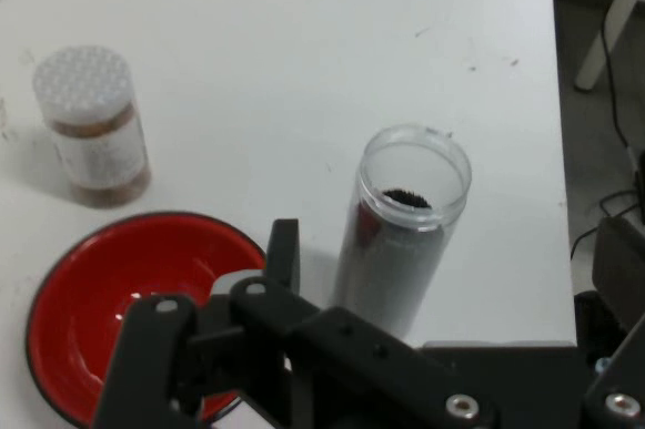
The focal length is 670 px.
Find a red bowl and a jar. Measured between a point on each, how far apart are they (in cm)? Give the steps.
Red bowl: at (158, 252), depth ~ 47.7 cm
Jar: at (82, 84), depth ~ 46.1 cm
Difference in the image plane ~ 12.6 cm
Depth difference = 47.7 - 46.1 = 1.6 cm
Distance = sqrt(difference in the image plane**2 + depth difference**2) = sqrt(12.6**2 + 1.6**2) = 12.7 cm
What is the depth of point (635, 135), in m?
1.405
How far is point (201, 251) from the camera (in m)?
0.478
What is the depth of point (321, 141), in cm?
60.4
